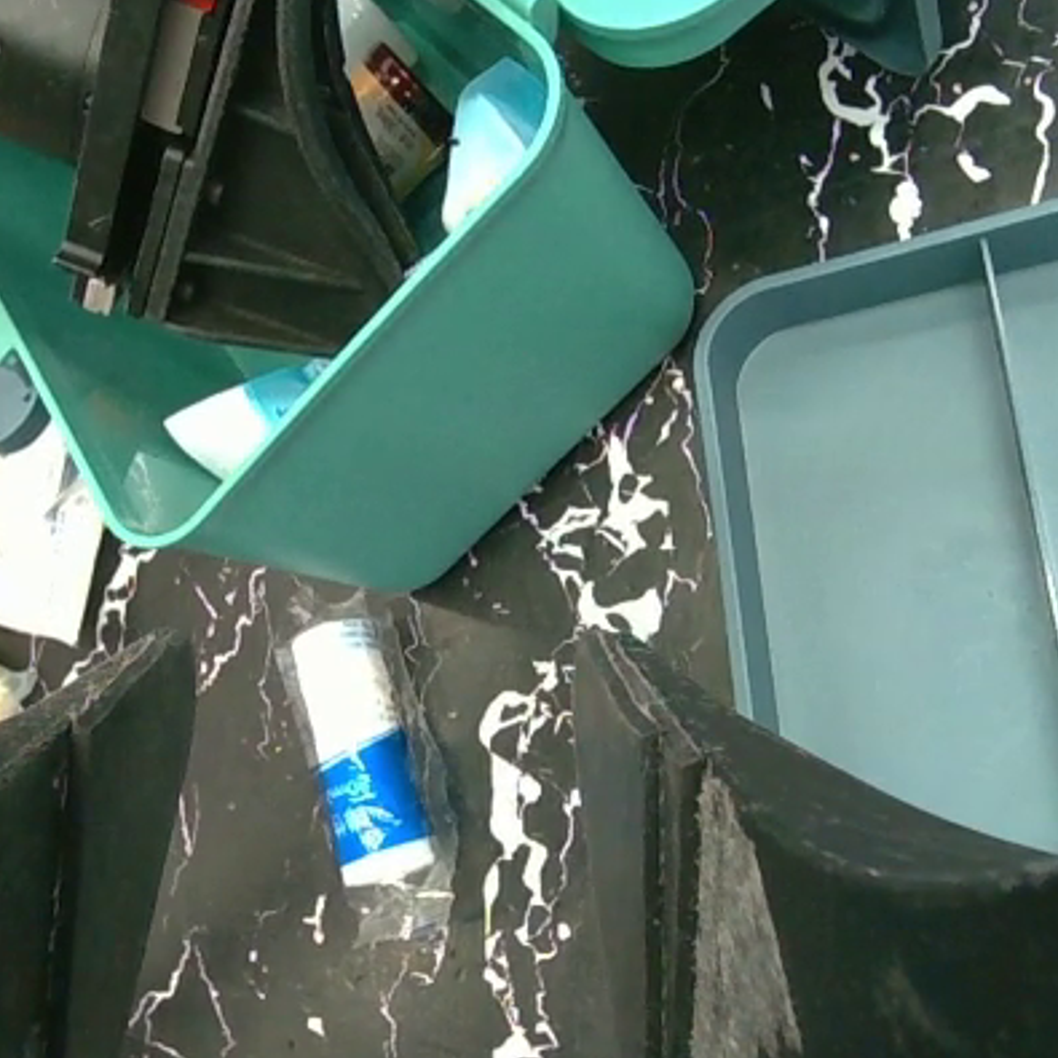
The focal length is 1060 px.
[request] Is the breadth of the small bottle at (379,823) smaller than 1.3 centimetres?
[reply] No
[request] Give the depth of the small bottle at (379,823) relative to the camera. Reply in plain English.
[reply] Roughly 32.7 centimetres.
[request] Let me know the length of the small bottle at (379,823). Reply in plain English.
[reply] Estimated 8.4 centimetres.
